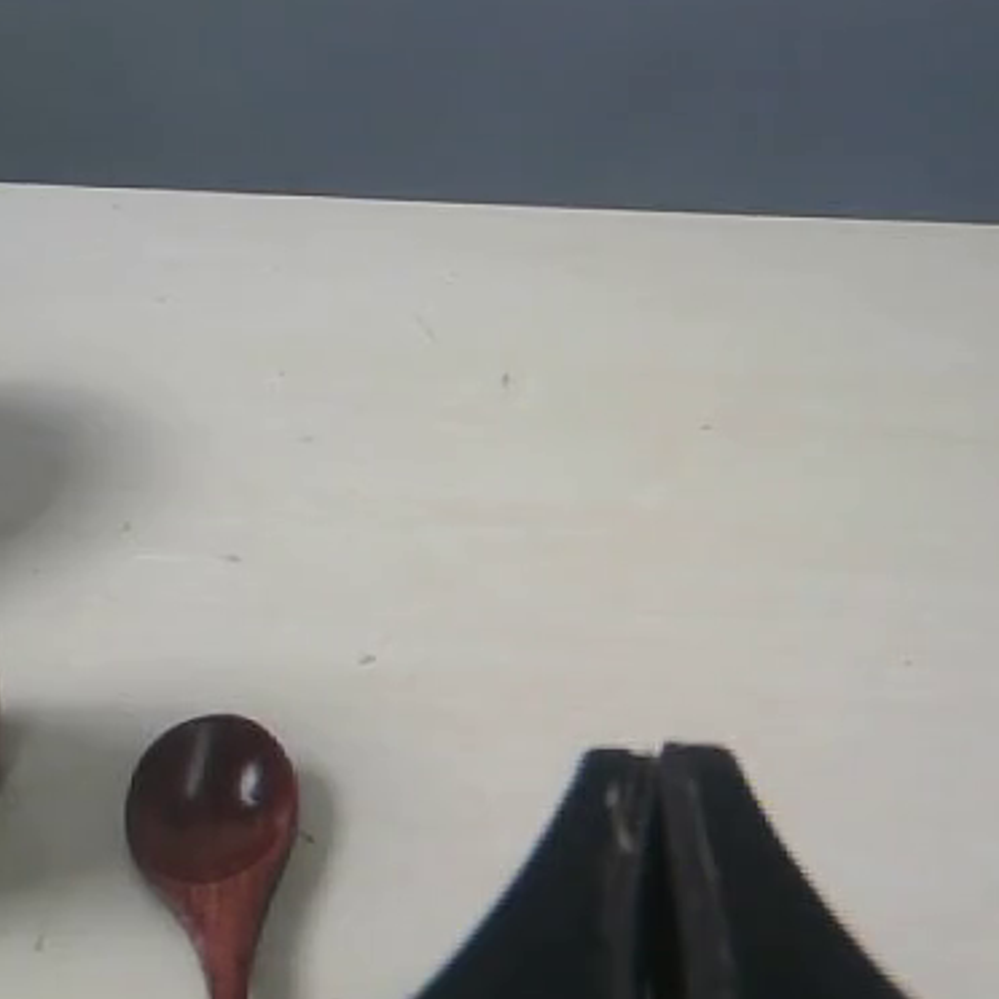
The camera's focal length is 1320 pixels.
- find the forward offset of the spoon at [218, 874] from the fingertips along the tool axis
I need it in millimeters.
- ~164 mm.
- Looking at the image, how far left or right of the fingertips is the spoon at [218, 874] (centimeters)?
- 10.4 cm left.
